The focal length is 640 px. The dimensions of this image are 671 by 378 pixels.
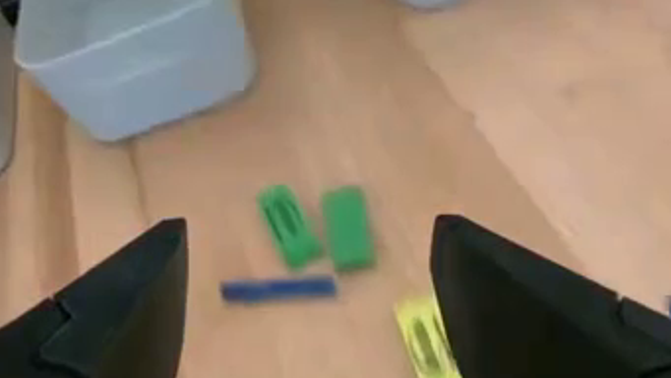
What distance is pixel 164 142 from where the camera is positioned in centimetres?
39.8

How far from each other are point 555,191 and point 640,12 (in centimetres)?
13.3

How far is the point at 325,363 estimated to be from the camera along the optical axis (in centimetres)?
29.3

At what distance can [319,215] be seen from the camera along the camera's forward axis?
1.116 ft

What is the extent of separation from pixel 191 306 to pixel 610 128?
0.228 m

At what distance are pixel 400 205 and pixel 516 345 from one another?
25.0 centimetres

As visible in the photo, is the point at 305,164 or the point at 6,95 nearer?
the point at 305,164

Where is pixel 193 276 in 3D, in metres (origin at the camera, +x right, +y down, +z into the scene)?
(-0.076, 0.046, 0.334)

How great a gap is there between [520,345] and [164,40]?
307 mm

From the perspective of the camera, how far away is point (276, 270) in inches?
12.83

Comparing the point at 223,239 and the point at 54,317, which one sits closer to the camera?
the point at 54,317

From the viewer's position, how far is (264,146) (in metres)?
0.378

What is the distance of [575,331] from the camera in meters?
0.072

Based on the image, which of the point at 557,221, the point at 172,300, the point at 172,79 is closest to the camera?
the point at 172,300

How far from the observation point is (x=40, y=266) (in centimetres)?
35.9

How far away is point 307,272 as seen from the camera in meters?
0.322

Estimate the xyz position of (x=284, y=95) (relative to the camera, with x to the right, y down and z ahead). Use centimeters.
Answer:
(-3.3, -5.9, 39.9)

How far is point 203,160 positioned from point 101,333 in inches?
12.75

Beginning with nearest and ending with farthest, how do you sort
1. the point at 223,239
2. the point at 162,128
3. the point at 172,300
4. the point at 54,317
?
the point at 54,317 → the point at 172,300 → the point at 223,239 → the point at 162,128

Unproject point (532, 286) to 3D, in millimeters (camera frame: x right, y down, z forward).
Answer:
(23, 12, 82)

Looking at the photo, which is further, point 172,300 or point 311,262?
point 311,262

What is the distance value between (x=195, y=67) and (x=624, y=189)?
0.235 meters

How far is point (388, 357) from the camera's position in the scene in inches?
11.42
